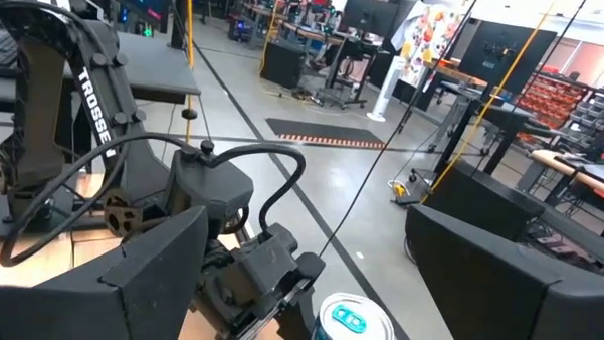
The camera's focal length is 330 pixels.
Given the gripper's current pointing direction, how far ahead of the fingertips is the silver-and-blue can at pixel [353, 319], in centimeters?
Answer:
~7.8 cm
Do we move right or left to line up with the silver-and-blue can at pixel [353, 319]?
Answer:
right
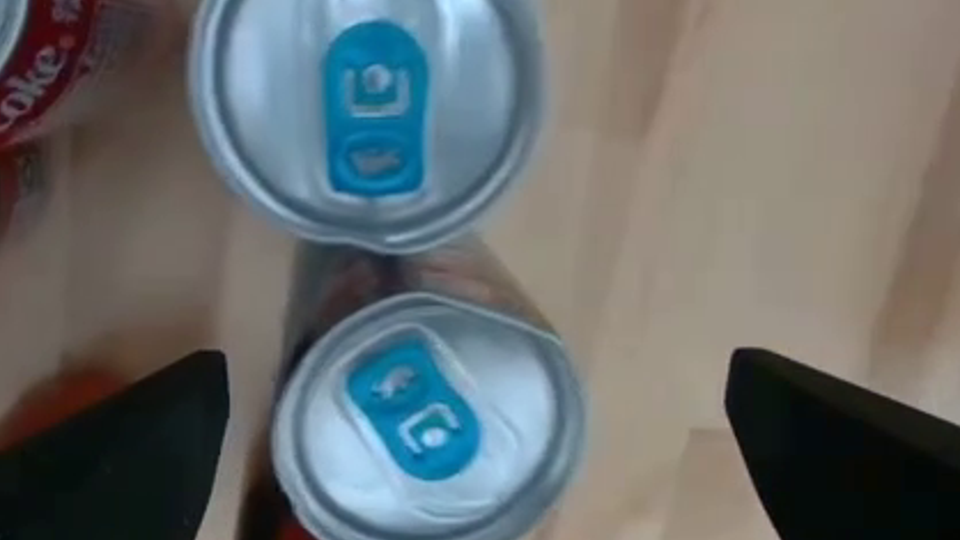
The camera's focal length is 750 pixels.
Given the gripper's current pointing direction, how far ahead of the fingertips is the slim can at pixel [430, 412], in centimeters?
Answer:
~0.6 cm
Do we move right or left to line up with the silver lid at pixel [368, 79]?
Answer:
left
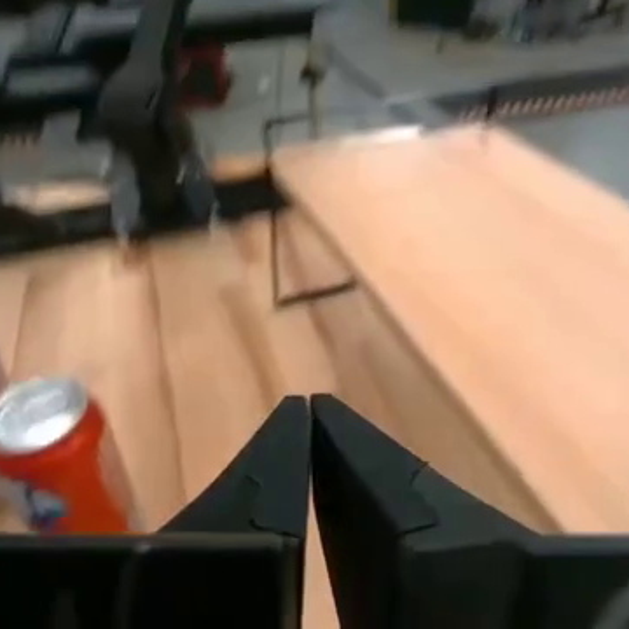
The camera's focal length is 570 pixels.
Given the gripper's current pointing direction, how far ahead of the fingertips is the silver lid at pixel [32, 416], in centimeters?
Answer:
~15.8 cm
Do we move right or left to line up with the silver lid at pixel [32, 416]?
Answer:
left
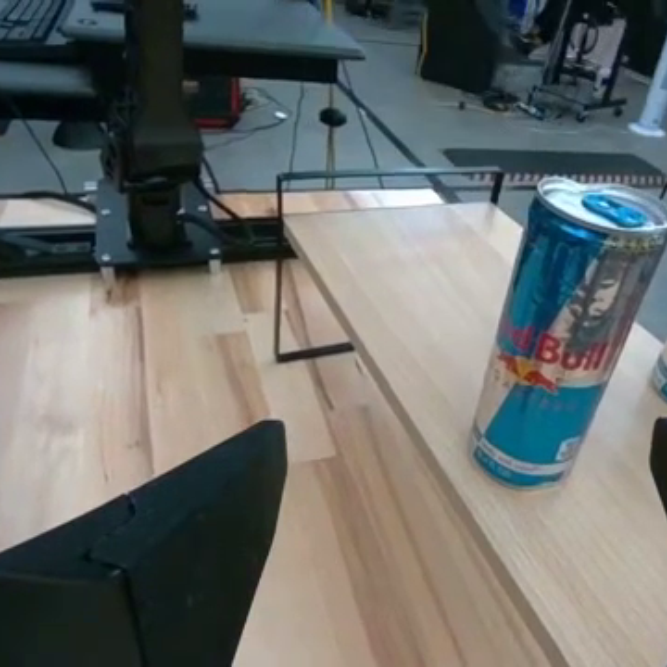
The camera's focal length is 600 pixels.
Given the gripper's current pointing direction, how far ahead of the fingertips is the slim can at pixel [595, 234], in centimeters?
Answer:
~11.5 cm
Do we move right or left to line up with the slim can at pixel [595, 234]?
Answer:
right
